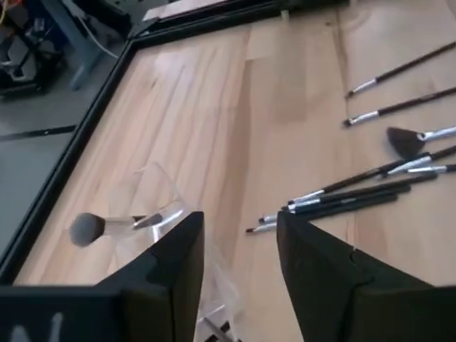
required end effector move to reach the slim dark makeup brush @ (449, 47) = 11 in right, 3 in up, 12 in forward
